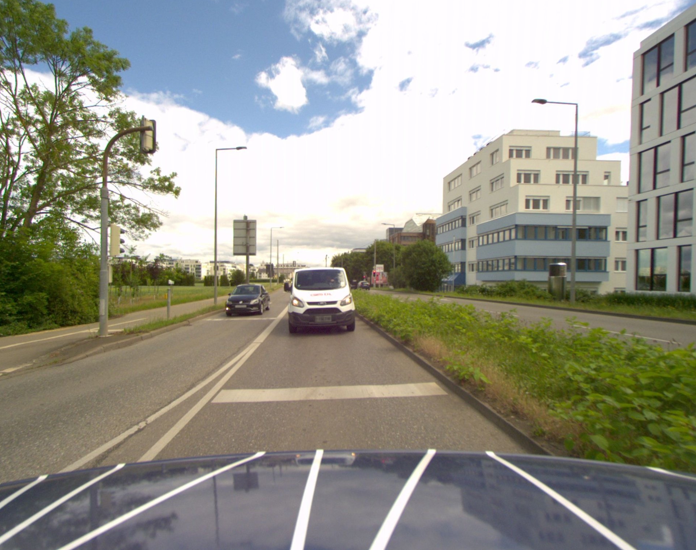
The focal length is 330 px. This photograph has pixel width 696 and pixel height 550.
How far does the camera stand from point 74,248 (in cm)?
1516

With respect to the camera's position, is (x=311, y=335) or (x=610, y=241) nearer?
(x=311, y=335)

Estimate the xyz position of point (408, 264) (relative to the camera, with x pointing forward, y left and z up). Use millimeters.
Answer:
(40775, -6985, 1168)

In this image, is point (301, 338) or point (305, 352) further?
point (301, 338)

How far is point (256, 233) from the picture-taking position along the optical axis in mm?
31999

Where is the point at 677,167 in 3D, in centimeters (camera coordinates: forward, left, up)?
(2365, -2119, 690)

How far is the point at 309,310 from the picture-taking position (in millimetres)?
9048

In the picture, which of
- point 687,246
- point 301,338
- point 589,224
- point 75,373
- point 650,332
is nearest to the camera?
point 75,373

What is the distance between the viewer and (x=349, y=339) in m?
9.34

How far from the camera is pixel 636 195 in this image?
86.3 feet

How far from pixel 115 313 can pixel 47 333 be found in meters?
7.94

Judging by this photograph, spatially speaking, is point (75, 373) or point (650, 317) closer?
point (75, 373)

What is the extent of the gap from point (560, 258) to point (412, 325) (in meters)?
41.8

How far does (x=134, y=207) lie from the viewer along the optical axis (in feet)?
58.4

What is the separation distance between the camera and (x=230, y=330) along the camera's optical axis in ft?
36.7

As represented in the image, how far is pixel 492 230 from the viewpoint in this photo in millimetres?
46022

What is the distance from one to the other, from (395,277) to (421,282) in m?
9.45

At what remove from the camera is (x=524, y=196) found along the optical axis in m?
41.7

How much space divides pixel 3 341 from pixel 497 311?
19481mm

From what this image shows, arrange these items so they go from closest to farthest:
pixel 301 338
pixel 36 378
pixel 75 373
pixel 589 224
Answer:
pixel 36 378 → pixel 75 373 → pixel 301 338 → pixel 589 224

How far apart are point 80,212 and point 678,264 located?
36.1 m

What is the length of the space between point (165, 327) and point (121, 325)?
5222mm

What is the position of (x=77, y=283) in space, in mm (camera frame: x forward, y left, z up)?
(14220, 12516, -382)
